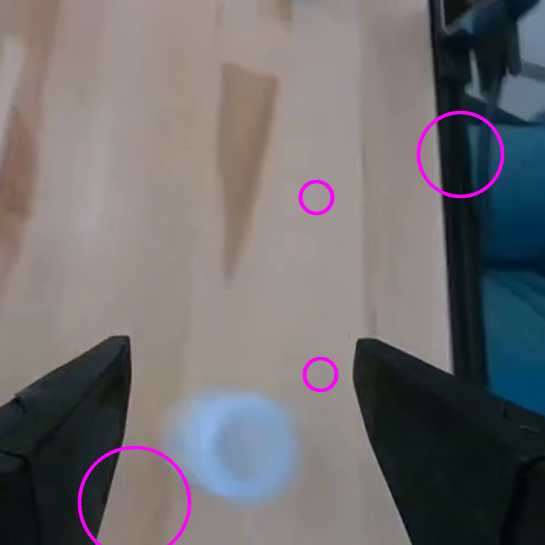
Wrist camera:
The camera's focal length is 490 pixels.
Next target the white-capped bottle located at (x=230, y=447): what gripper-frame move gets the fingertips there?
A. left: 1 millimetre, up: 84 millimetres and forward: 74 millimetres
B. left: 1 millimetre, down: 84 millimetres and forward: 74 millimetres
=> B
